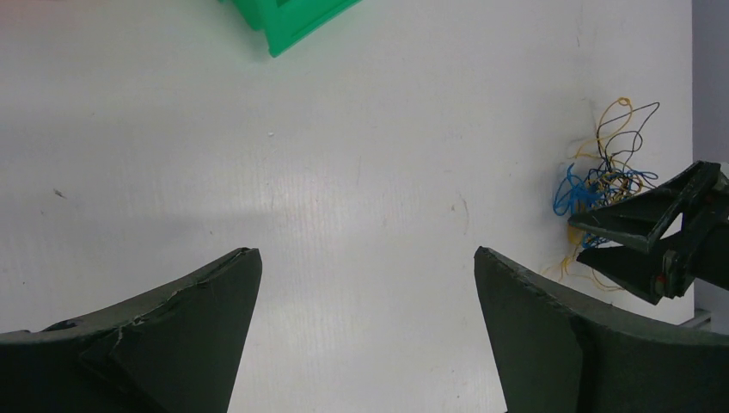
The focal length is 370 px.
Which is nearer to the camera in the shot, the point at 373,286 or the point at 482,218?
the point at 373,286

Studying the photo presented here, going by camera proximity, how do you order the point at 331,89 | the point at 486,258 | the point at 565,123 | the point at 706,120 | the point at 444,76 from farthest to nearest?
the point at 706,120, the point at 565,123, the point at 444,76, the point at 331,89, the point at 486,258

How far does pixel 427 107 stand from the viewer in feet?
1.122

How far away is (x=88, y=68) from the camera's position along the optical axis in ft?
0.730

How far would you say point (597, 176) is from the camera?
1.507ft

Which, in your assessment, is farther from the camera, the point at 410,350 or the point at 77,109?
the point at 410,350

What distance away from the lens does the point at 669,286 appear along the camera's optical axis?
0.348 metres

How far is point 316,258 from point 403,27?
0.213 metres

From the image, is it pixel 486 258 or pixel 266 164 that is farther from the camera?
pixel 266 164

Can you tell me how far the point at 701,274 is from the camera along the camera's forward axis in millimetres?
334

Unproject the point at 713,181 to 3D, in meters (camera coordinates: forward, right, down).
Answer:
(0.332, 0.309, -0.025)

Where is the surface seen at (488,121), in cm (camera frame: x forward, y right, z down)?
(37.8, 12.1, -8.9)

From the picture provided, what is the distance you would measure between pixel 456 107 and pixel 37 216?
0.328m

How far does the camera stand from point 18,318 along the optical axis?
8.28 inches

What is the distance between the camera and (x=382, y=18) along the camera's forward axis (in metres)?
0.317

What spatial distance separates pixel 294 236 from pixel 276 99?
103 mm

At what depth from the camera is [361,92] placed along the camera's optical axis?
0.309 metres

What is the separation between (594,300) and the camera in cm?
9.2

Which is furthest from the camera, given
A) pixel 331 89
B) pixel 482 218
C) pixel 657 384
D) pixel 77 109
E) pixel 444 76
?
pixel 482 218

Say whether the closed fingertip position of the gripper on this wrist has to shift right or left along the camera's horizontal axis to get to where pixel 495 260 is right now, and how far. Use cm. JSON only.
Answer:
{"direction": "right", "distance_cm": 4.4}

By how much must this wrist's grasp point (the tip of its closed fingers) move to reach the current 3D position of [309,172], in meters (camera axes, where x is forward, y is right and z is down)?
(0.141, -0.045, -0.047)

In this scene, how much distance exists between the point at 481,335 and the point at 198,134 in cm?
32.1

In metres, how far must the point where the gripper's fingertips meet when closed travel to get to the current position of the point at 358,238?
0.162

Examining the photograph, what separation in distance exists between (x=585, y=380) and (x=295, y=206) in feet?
0.780

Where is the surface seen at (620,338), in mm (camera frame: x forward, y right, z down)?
(63, 43, 22)

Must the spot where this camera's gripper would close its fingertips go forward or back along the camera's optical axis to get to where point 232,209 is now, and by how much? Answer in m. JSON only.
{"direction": "forward", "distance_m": 0.115}

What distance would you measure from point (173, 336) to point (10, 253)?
20.0 centimetres
